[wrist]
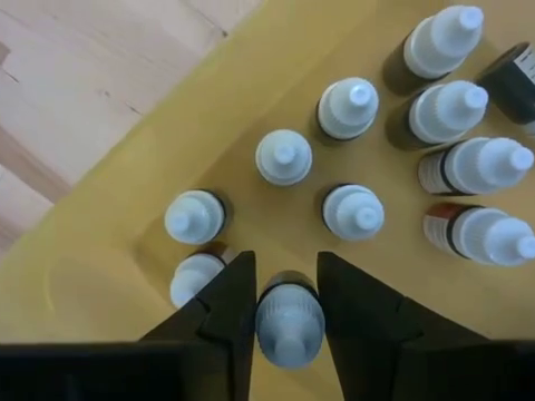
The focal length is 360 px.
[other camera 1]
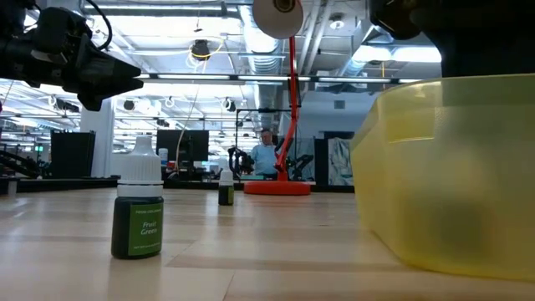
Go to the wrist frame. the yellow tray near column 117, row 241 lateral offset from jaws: left: 2.7 inches
